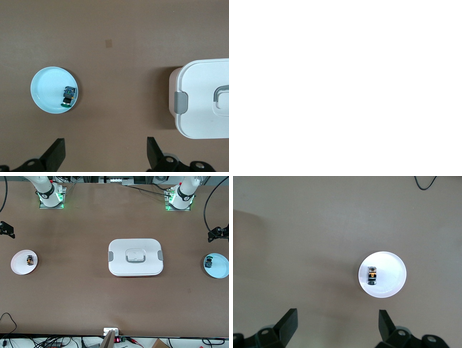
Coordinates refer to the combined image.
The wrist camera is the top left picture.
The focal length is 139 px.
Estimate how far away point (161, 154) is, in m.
0.12
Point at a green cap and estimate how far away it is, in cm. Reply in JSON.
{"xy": [68, 95], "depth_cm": 52.3}
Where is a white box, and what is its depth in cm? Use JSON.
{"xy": [204, 98], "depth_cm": 39.5}
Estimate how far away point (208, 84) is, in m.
0.39
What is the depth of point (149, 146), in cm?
13.6
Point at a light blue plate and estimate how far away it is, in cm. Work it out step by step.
Location: (46, 86)
Edges: (30, 90), (78, 90)
Apparent size = 78 - 30 = 48 px
Real size ~ 18.7 cm
Distance = focal length * real size / apparent size = 139 * 18.7 / 48 = 54.2 cm
